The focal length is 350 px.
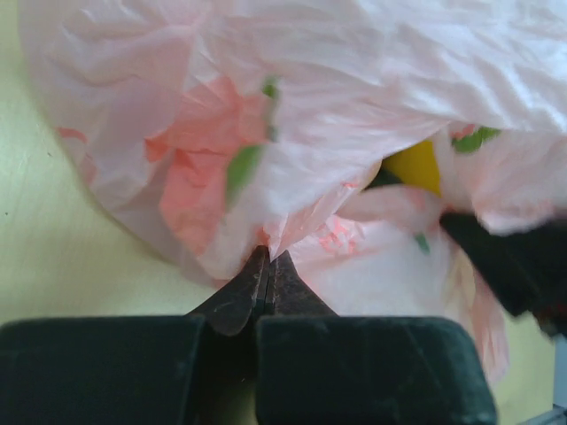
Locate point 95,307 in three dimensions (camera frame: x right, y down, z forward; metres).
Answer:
(-0.095, 0.045, 0.172)

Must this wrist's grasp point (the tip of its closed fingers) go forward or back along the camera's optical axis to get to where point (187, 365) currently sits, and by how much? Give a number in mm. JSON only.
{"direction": "back", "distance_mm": 115}

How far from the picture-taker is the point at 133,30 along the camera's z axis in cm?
15.4

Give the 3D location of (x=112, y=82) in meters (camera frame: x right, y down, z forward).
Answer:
(-0.081, -0.063, 0.160)

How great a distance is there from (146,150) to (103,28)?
0.056m

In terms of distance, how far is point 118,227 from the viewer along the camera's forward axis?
178mm

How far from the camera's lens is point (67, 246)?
16.5 cm

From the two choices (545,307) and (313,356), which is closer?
(313,356)

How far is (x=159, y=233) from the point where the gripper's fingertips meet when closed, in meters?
0.074

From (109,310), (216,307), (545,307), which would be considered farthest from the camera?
(545,307)

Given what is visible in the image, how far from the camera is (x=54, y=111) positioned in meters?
0.160

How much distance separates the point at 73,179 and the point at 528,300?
25.9 cm

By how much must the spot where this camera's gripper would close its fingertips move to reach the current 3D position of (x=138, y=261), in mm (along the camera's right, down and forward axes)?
(-73, 7, 35)

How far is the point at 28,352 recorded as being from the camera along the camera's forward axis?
31mm

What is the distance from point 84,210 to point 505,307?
0.798 ft

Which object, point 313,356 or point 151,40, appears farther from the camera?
point 151,40

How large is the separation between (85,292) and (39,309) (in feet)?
0.064

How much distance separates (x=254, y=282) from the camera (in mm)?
101

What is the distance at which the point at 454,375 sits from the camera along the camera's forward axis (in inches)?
1.17

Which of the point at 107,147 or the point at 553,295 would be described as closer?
the point at 107,147

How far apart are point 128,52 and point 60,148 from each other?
0.182 ft

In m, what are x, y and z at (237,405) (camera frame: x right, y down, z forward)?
(-0.009, 0.035, 0.064)

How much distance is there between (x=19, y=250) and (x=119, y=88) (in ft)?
0.281

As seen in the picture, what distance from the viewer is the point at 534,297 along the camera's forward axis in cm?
20.2

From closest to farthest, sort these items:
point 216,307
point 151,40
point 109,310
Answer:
point 216,307
point 151,40
point 109,310

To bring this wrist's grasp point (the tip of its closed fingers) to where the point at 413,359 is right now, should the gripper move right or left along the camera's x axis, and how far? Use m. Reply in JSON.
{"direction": "right", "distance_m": 0.017}

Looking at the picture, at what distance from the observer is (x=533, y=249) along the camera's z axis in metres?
0.205
